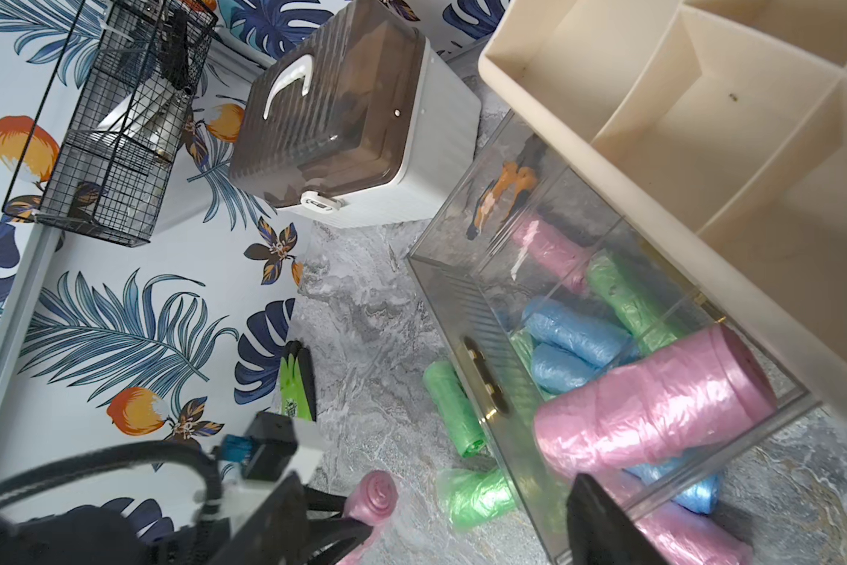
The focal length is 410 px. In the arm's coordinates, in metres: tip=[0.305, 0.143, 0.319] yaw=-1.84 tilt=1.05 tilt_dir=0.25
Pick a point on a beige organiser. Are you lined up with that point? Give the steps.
Beige organiser: pixel (777, 75)
Going straight down, the gripper lands at: (621, 477)
Gap right in the image ≈ 0.086 m
Gap up in the image ≈ 0.107 m
Image right, in the arm's axes = (cos(yaw), sin(yaw)) = (cos(-1.84), sin(-1.84)) = (-0.266, -0.964)
Image up, in the arm's axes = (-sin(yaw), cos(yaw)) = (0.964, -0.266)
Move = gap right × image right + gap up × image up = 0.086 × (-0.266, -0.964) + 0.107 × (0.964, -0.266) = (0.080, -0.111) m
Target = tip + move = (0.305, 0.143) + (0.080, -0.111) = (0.385, 0.032) m
Distance to move = √(0.080² + (-0.111)²) = 0.137 m
Lined up (within 0.02 m)? 0.137 ≥ 0.02, so no
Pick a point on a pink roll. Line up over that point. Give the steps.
Pink roll: pixel (692, 395)
Going straight down, the gripper lands at: (621, 477)
Gap right in the image ≈ 0.035 m
Gap up in the image ≈ 0.029 m
Image right, in the arm's axes = (cos(yaw), sin(yaw)) = (cos(-1.84), sin(-1.84)) = (-0.266, -0.964)
Image up, in the arm's axes = (-sin(yaw), cos(yaw)) = (0.964, -0.266)
Move = gap right × image right + gap up × image up = 0.035 × (-0.266, -0.964) + 0.029 × (0.964, -0.266) = (0.019, -0.041) m
Target = tip + move = (0.305, 0.143) + (0.019, -0.041) = (0.324, 0.102) m
Distance to move = √(0.019² + (-0.041)²) = 0.045 m
Lined up already (within 0.02 m)? 0.045 ≥ 0.02, so no
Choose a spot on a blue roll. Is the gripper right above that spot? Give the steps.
Blue roll: pixel (587, 337)
Going straight down, the gripper lands at: (621, 477)
Gap right in the image ≈ -0.067 m
Gap up in the image ≈ 0.098 m
Image right, in the arm's axes = (cos(yaw), sin(yaw)) = (cos(-1.84), sin(-1.84)) = (-0.266, -0.964)
Image up, in the arm's axes = (-sin(yaw), cos(yaw)) = (0.964, -0.266)
Move = gap right × image right + gap up × image up = -0.067 × (-0.266, -0.964) + 0.098 × (0.964, -0.266) = (0.112, 0.039) m
Target = tip + move = (0.305, 0.143) + (0.112, 0.039) = (0.417, 0.182) m
Distance to move = √(0.112² + 0.039²) = 0.119 m
Lined up (within 0.02 m)? 0.119 ≥ 0.02, so no
